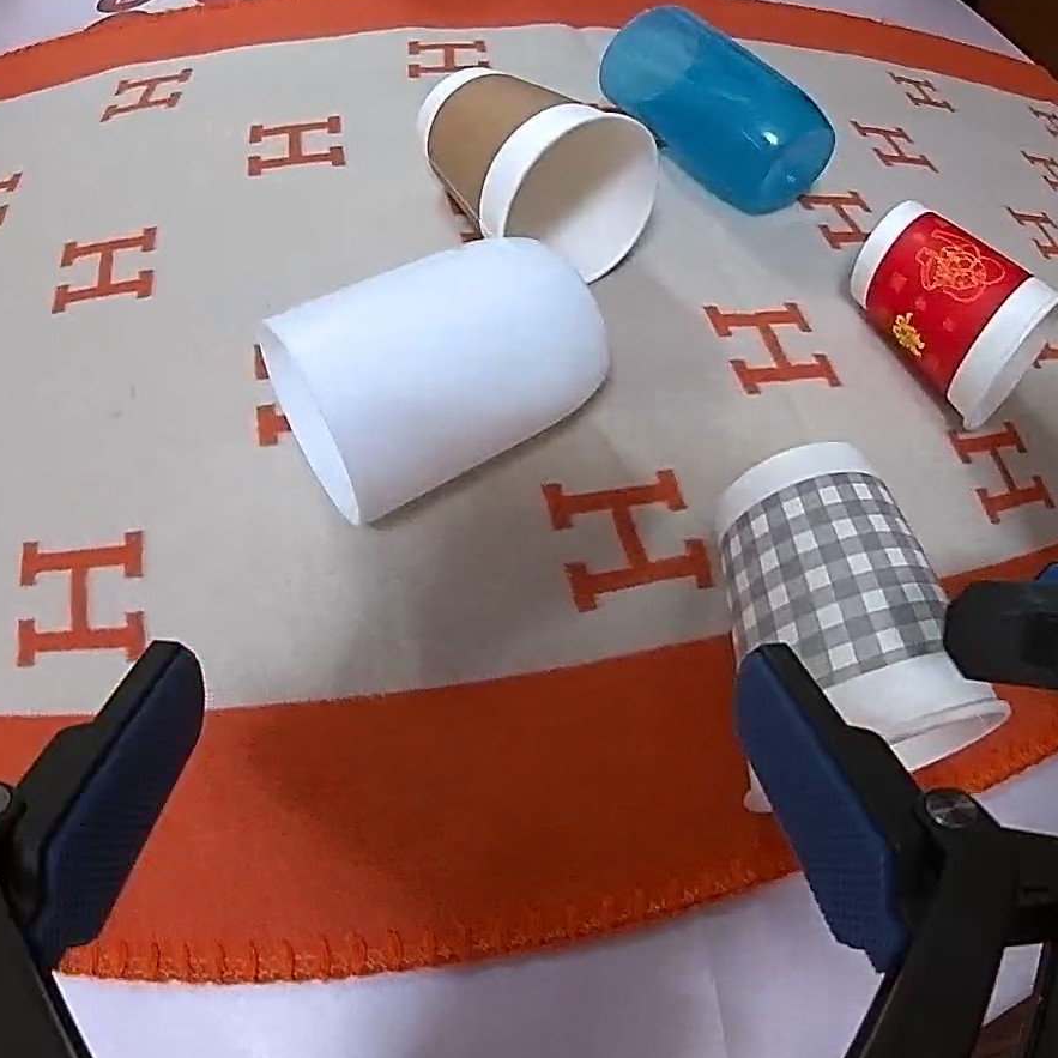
**Suppose the red paper cup near [966, 315] gets towed away from the white cup near [406, 375]. Which side of the red paper cup near [966, 315] is at the front, right or left?**
Right

**If the aim is to nudge the white cup near [406, 375] so it ends up further from the red paper cup near [966, 315], should the gripper contact the white cup near [406, 375] on its right or left side from the camera's perspective?**
Right

